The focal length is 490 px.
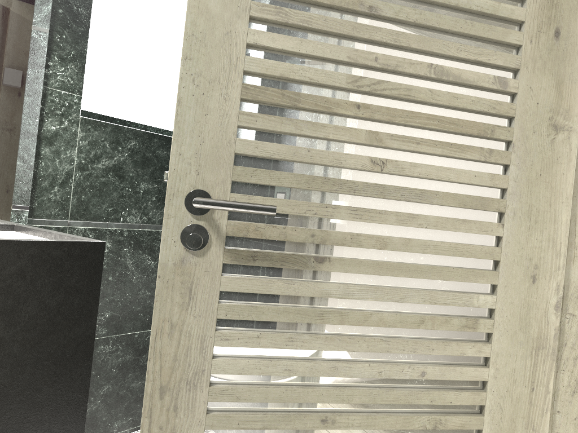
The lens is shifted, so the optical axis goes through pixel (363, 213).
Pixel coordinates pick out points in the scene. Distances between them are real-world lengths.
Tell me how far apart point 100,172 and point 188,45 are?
4.66 ft

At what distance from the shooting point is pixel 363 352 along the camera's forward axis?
4.10 ft

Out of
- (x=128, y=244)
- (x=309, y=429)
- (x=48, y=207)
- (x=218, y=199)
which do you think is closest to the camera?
(x=218, y=199)

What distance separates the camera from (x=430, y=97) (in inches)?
50.5

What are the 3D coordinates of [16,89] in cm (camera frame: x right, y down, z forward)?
(-136, -48, 193)

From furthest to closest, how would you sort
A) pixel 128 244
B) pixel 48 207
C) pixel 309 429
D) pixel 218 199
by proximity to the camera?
1. pixel 128 244
2. pixel 48 207
3. pixel 309 429
4. pixel 218 199

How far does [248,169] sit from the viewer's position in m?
1.17

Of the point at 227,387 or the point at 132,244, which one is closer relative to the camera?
the point at 227,387

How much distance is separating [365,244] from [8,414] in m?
1.23

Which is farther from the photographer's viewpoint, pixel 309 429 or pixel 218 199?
pixel 309 429

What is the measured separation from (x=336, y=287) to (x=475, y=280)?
1.25 feet

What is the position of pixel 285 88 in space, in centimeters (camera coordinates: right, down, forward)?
(-19, -31, 121)

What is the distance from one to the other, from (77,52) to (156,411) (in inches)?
68.0

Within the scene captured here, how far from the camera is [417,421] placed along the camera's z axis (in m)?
1.29

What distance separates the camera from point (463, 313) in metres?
1.34

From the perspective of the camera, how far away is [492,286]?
136 centimetres

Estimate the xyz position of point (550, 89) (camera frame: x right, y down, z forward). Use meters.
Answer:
(0.52, -0.34, 1.37)

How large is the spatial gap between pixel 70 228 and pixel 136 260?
1.21 feet

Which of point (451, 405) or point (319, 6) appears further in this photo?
point (451, 405)

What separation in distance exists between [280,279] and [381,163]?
1.26ft

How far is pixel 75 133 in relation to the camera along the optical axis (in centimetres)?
218

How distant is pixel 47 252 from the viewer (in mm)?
1543

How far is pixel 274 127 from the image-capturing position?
1187 mm
